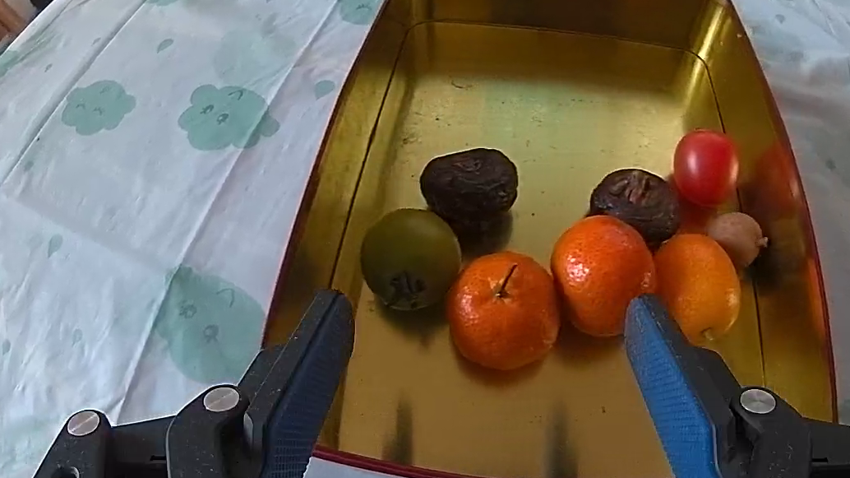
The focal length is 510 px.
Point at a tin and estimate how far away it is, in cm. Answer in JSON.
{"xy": [353, 136], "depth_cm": 20.1}
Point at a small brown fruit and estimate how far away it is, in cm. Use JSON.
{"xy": [736, 239], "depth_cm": 18.3}
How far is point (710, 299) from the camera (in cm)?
15.9
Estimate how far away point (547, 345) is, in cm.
15.9
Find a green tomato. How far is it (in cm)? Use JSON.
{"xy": [411, 259], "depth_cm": 16.5}
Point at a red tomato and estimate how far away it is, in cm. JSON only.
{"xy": [704, 166], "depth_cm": 20.2}
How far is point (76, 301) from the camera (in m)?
0.17
